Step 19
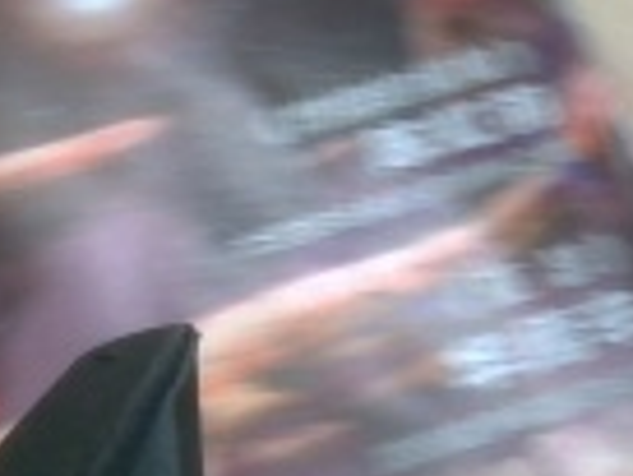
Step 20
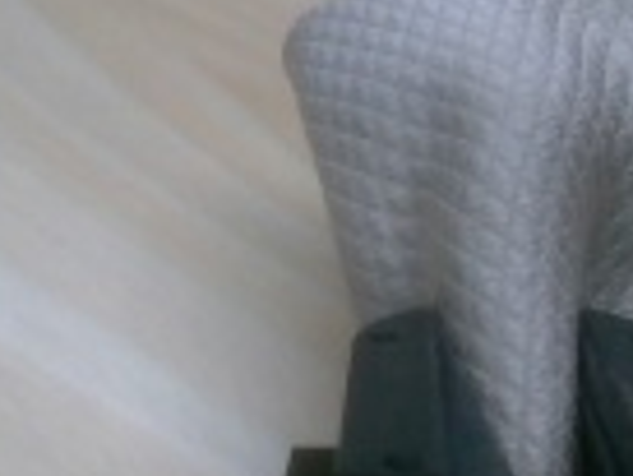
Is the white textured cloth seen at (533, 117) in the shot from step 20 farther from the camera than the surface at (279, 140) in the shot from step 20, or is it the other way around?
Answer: the surface at (279, 140) in the shot from step 20
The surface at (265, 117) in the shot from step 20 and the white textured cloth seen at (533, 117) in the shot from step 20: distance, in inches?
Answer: 3.6 in
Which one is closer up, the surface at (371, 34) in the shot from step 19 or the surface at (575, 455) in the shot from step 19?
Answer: the surface at (575, 455) in the shot from step 19
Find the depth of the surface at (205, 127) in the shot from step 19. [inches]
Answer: 5.7 in
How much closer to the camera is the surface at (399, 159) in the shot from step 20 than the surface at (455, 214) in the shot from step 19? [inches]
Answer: 1.4 in
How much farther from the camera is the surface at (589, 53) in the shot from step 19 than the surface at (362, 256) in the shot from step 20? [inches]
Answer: 1.7 in
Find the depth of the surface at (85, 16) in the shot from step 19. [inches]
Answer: 6.1 in
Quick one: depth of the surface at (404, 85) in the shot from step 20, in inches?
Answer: 4.0 in
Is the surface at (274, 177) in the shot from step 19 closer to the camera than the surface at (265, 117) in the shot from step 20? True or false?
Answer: true
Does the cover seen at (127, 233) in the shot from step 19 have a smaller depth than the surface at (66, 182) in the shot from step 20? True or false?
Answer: true
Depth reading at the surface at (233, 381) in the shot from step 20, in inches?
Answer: 6.1 in
